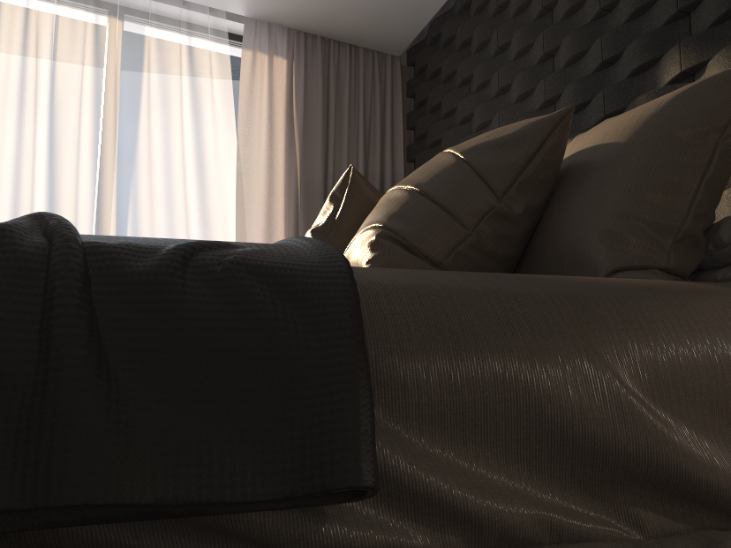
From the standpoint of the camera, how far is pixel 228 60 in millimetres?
4312

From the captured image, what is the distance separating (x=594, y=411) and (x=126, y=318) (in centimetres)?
46

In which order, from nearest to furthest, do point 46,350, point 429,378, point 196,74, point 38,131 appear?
point 46,350, point 429,378, point 38,131, point 196,74

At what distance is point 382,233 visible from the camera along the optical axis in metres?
1.52

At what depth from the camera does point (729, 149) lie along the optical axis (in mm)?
1427

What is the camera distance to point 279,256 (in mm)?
781

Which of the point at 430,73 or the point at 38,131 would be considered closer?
the point at 38,131

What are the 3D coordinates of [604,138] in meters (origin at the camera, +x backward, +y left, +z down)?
(-1.52, -0.48, -0.27)

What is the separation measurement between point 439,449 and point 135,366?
29 centimetres

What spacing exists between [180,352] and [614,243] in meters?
0.93

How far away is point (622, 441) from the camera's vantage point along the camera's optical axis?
0.79 metres

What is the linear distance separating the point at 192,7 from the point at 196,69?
0.34m

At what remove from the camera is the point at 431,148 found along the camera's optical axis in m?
4.26

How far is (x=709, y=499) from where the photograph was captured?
81 centimetres

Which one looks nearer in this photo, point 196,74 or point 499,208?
point 499,208

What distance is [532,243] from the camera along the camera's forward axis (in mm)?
1591

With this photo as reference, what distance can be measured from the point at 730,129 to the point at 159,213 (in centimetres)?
316

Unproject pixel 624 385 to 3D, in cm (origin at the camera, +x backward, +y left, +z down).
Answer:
(-81, -28, 12)

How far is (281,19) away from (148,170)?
1.13 meters

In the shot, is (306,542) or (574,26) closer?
(306,542)

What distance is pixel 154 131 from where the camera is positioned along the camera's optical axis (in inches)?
162

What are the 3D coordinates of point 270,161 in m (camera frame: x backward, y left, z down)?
(-4.31, 0.51, -0.61)

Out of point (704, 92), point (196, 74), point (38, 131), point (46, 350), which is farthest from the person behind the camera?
point (196, 74)
